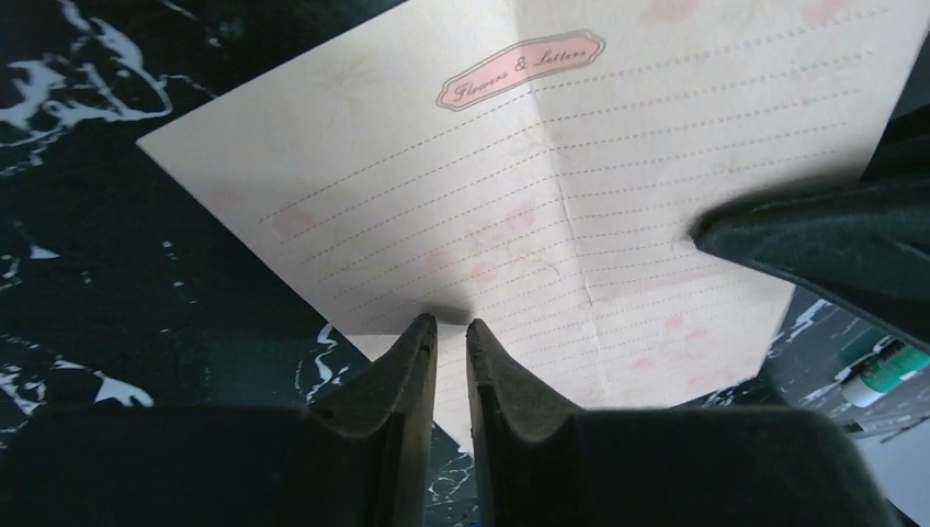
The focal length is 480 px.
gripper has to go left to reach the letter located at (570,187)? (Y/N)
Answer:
N
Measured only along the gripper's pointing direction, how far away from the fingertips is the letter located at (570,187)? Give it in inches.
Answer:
0.5in
